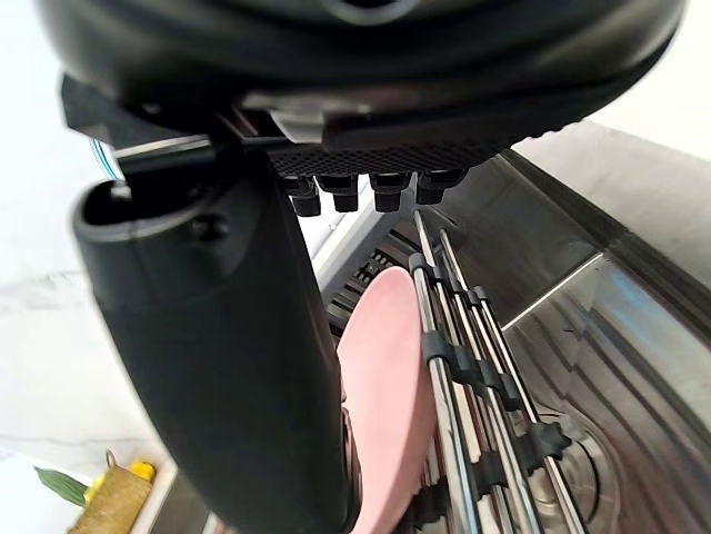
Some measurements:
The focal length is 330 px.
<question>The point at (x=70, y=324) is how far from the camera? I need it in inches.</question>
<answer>23.6 in from the camera.</answer>
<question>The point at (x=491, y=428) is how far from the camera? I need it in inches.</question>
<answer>5.0 in from the camera.</answer>
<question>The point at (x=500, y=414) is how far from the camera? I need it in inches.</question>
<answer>5.1 in from the camera.</answer>
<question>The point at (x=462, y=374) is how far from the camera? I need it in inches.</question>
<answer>5.8 in from the camera.</answer>
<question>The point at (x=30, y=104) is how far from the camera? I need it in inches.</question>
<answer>15.7 in from the camera.</answer>
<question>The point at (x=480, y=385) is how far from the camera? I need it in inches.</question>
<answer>5.7 in from the camera.</answer>
